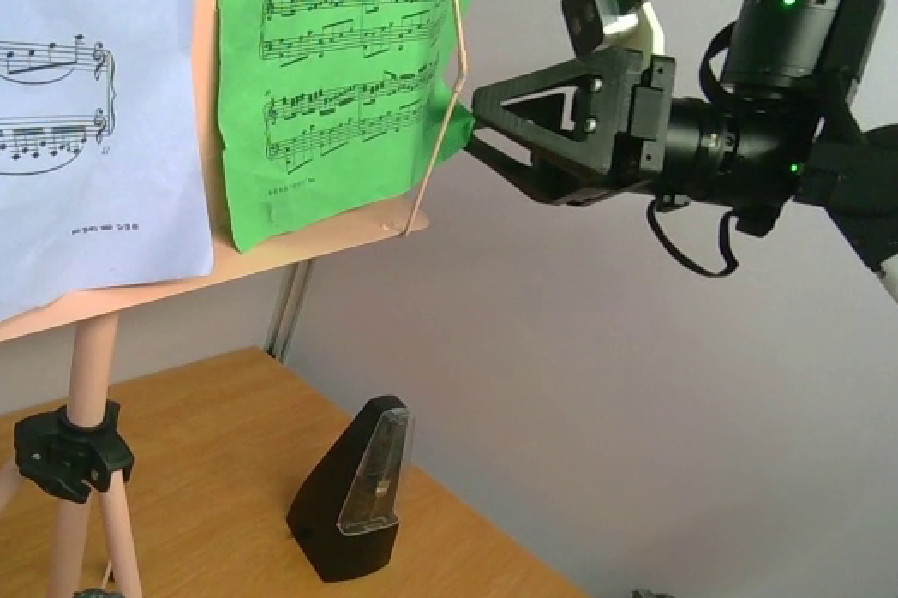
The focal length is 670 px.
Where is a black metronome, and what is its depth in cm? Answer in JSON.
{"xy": [345, 523], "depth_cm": 70.0}
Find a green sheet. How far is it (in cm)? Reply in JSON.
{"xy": [333, 98], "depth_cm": 29.8}
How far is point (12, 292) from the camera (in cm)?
19.3
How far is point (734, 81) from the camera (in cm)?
38.2
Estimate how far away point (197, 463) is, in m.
0.802
